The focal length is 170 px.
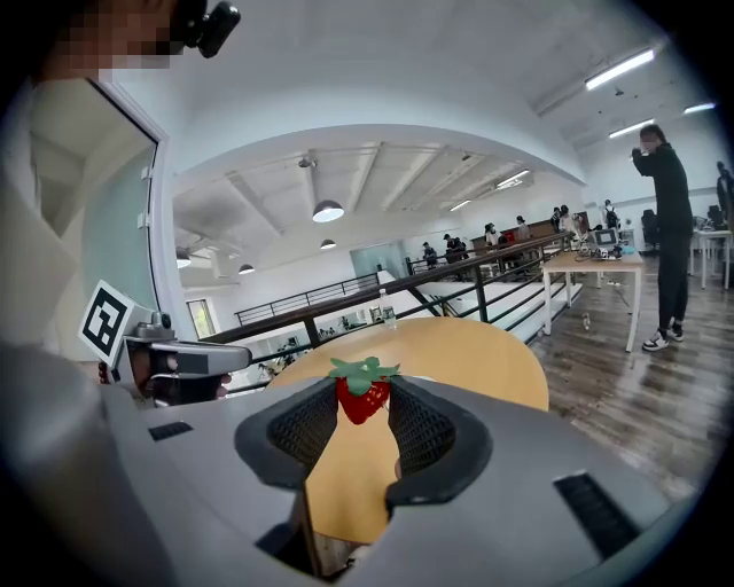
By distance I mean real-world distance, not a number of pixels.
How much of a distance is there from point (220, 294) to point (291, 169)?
15.889 ft

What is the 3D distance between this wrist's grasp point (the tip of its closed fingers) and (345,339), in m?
0.923

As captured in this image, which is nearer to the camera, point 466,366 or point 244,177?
point 466,366

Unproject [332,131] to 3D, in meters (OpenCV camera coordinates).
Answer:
(-0.249, -1.149, 0.991)

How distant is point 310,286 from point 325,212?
3782 millimetres

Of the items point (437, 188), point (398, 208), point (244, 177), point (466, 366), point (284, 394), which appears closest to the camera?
point (284, 394)

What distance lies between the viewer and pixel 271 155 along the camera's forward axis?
1035 millimetres

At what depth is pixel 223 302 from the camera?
4973 millimetres

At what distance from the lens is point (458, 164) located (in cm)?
386.7

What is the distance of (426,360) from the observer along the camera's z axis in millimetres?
574

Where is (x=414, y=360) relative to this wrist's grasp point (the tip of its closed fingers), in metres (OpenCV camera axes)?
(0.185, 0.214, 0.489)

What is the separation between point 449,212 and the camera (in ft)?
22.337

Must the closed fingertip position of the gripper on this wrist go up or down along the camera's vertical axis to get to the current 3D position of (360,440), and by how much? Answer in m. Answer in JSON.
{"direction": "down", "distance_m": 0.301}

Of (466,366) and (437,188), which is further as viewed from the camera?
(437,188)

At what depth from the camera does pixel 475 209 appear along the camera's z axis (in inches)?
233.27

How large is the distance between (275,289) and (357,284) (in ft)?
9.505

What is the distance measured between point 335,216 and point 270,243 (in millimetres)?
3898

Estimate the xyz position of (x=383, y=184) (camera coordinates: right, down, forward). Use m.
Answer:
(0.536, -3.196, 4.804)

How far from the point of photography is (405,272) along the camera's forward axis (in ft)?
22.653

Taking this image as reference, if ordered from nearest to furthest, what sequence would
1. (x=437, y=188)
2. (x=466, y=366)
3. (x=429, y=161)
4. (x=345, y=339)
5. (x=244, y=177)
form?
1. (x=466, y=366)
2. (x=345, y=339)
3. (x=244, y=177)
4. (x=429, y=161)
5. (x=437, y=188)

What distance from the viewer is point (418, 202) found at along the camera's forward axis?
19.580 feet

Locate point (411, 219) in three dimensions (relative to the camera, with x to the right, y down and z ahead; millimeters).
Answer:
(1820, -2781, 6586)

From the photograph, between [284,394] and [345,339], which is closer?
[284,394]

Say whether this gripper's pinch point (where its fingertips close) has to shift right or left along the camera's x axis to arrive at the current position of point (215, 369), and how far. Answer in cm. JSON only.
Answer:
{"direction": "left", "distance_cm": 14.6}

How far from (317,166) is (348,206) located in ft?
8.037

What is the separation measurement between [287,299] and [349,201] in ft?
13.064

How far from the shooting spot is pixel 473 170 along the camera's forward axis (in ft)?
13.253
